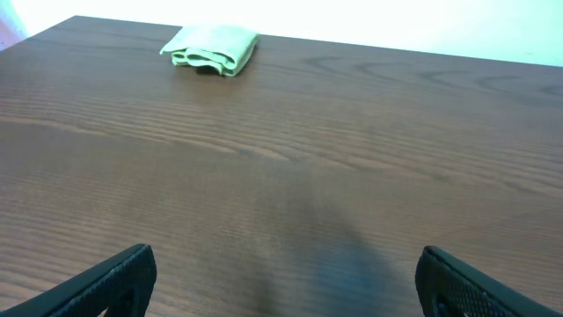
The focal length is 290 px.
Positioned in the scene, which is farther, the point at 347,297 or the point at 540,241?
the point at 540,241

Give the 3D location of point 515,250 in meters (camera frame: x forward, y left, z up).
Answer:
(0.255, -0.210, -0.082)

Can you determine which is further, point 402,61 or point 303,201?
point 402,61

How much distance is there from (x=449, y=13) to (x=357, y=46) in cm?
17.3

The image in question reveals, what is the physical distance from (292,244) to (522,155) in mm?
314

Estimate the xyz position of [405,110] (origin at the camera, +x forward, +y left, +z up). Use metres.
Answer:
(0.406, -0.173, 0.069)

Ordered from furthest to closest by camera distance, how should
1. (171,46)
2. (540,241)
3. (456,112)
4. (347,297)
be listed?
1. (171,46)
2. (456,112)
3. (540,241)
4. (347,297)

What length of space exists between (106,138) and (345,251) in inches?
11.73

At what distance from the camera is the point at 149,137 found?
34.1 cm

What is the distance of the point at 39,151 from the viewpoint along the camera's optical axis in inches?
12.45

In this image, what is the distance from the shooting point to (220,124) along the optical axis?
364mm

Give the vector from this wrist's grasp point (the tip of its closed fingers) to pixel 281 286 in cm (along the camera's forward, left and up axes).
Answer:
(12.9, 0.1, -6.6)

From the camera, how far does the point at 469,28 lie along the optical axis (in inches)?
21.05

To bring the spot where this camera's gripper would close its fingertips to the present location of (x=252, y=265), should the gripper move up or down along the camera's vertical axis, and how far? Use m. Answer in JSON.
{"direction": "down", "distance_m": 0.054}

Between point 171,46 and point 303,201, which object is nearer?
point 303,201

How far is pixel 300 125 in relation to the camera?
0.370 m

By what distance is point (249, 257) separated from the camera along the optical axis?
0.240 m

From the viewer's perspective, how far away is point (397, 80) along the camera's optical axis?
1.537 ft

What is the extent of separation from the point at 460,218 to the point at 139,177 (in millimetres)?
327

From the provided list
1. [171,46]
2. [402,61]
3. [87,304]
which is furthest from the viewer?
[402,61]

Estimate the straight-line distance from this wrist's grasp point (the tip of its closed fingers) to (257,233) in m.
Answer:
0.166

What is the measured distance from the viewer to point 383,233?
262mm

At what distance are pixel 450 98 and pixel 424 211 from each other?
0.244 m

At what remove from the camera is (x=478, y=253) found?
0.251 meters

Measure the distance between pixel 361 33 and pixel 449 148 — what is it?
1.060ft

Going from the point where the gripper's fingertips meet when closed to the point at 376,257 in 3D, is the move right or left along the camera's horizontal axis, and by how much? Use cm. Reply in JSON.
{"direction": "right", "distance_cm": 8.0}

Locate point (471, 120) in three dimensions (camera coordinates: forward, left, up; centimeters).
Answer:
(39.8, -26.3, 5.5)
